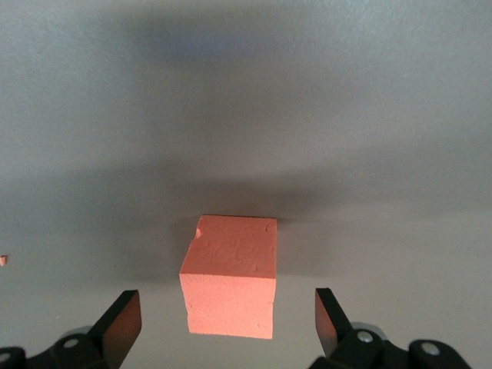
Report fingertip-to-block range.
Approximately 2.5 cm.

